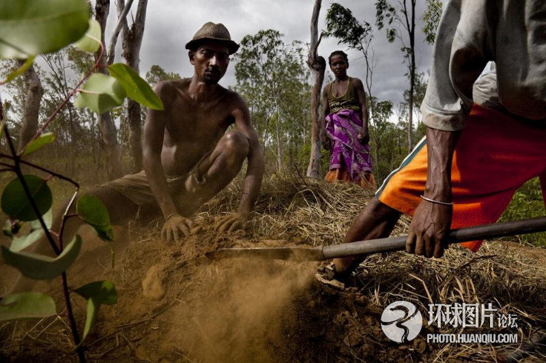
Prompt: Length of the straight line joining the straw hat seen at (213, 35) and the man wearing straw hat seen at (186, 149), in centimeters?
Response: Just about 60.2 cm.

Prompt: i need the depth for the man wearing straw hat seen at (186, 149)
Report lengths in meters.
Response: Estimated at 2.057 m.

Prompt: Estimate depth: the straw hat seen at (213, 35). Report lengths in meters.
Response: Maybe 1.977 m.

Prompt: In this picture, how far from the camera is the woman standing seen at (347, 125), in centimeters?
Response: 361.5 cm, roughly.

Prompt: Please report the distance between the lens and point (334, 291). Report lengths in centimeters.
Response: 136.9 cm from the camera.

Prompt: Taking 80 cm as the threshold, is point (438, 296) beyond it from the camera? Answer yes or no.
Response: yes

